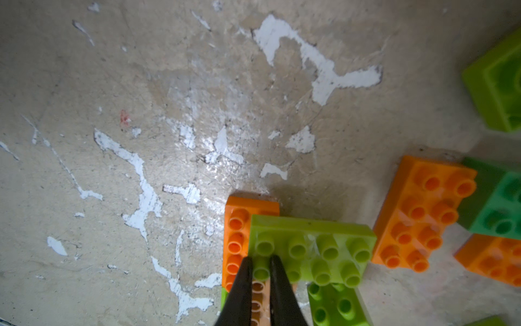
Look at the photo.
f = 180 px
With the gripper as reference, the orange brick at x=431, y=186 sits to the right.
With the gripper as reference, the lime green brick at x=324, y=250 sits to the right.
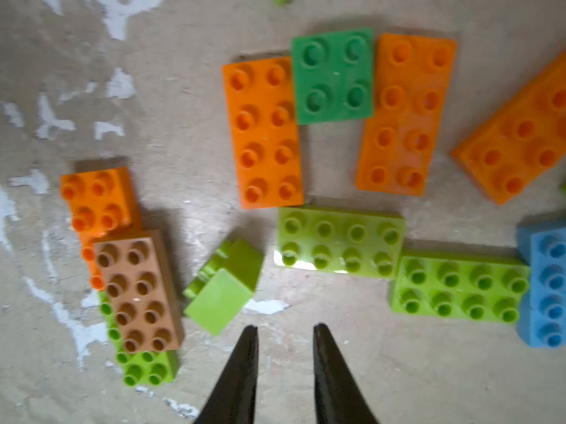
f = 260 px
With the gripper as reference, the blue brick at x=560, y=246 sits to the right.
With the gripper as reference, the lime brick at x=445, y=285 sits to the right.
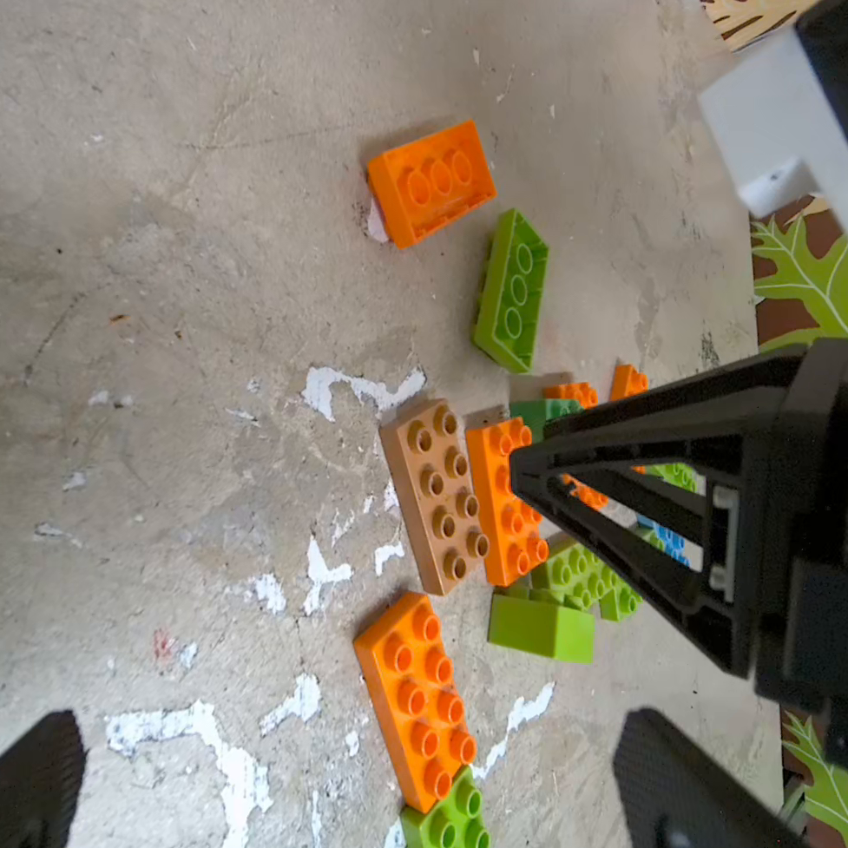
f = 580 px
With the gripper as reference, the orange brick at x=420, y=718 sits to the right.
